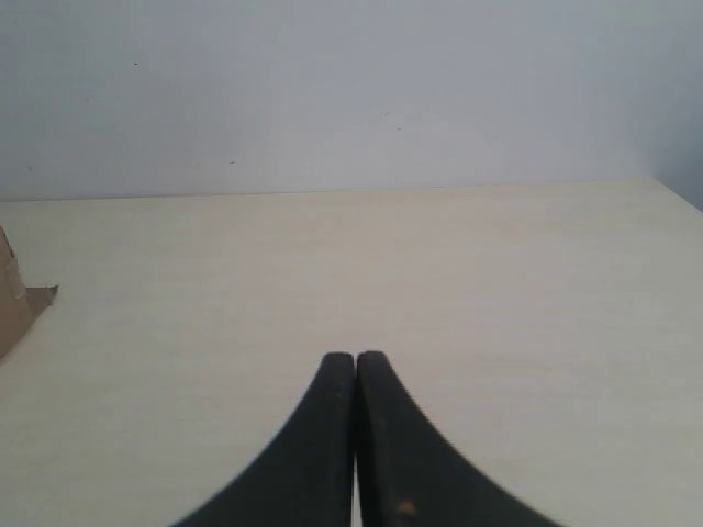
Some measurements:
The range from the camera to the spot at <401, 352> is 415 millimetres.
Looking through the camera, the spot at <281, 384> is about 389 millimetres away.
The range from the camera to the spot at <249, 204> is 667 millimetres.
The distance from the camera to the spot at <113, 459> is 334 millimetres.
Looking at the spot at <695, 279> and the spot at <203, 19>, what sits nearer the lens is the spot at <695, 279>.
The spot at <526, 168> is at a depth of 702 millimetres.
